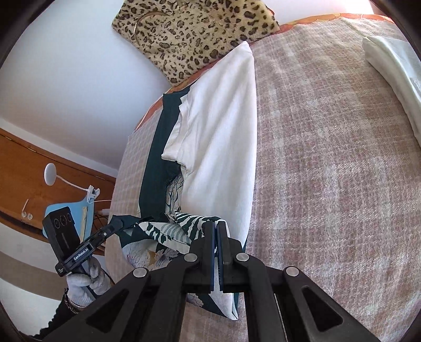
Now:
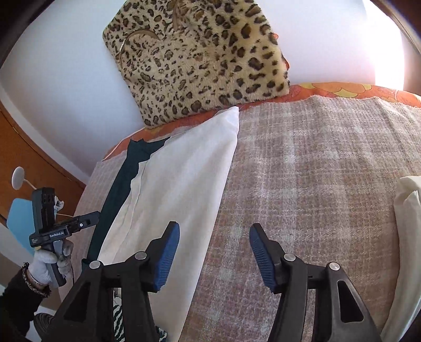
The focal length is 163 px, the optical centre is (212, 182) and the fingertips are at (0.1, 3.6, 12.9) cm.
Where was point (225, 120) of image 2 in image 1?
[241, 48]
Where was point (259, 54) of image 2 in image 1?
[250, 8]
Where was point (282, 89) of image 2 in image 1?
[274, 27]
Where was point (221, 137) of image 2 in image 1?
[243, 58]
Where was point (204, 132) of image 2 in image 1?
[229, 59]
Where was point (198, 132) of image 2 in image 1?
[223, 62]
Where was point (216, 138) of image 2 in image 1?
[239, 60]
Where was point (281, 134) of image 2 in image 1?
[281, 47]
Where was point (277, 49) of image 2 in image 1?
[261, 3]
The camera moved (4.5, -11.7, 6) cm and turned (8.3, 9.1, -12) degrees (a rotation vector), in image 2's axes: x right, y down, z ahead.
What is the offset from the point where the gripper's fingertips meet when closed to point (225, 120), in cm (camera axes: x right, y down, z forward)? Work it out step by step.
Match in image 1: (241, 48)
Lens distortion: too large to triangulate
Depth by eye: about 20.6 cm
Right of the camera: about 1.7 cm
Down from the camera: about -8.4 cm
From the fingertips = (right, down, depth) - fingertips = (1.7, -8.4, 20.6) - (0.1, 3.6, 12.9) = (1.6, -12.0, 7.7) cm
Between the fingers? no
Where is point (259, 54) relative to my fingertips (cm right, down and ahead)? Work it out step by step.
Match in image 1: (250, 8)
Lens distortion: too large to triangulate
Depth by eye: about 18.6 cm
Right of the camera: about 7.3 cm
Down from the camera: about -19.9 cm
From the fingertips = (right, down, depth) - fingertips = (7.3, -19.9, 18.6) - (0.1, 3.6, 12.9) = (7.2, -23.5, 5.7) cm
Between the fingers? no
